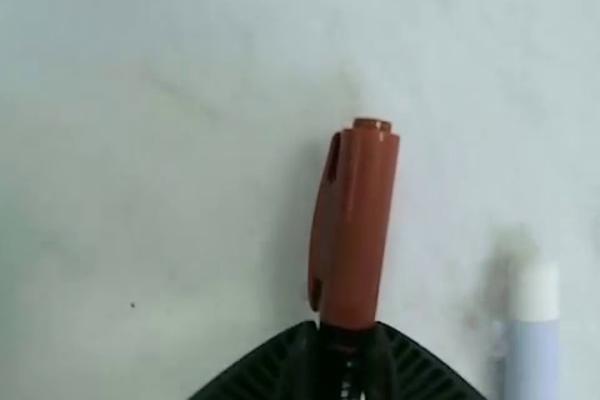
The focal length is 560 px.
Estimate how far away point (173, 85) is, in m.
0.131
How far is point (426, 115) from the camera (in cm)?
13.2
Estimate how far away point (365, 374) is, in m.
0.127
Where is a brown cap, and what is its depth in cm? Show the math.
Pixel: (353, 204)
Endpoints: (336, 326), (364, 119)
Span in pixels = sqrt((364 - 336)^2 + (326 - 119)^2) = 209 px
True span ≈ 4.6 cm
Distance from the camera = focal length * true span / span in pixels = 560 * 4.6 / 209 = 12.3 cm
